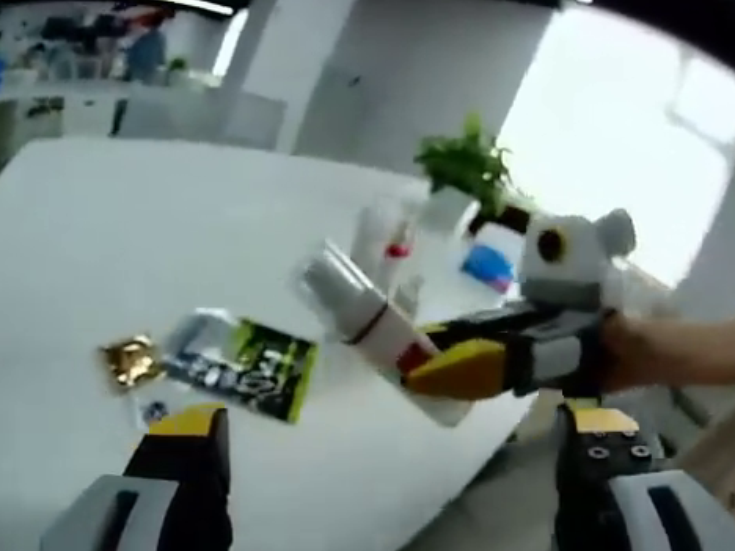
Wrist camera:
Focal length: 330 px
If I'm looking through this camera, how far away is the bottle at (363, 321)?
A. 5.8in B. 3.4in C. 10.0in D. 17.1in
A
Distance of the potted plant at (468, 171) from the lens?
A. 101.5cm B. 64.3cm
A
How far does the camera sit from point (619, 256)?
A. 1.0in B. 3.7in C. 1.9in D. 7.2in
D
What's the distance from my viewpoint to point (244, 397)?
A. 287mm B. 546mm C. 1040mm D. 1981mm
A
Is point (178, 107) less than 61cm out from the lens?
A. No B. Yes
A
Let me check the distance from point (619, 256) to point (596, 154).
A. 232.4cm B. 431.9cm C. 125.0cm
A
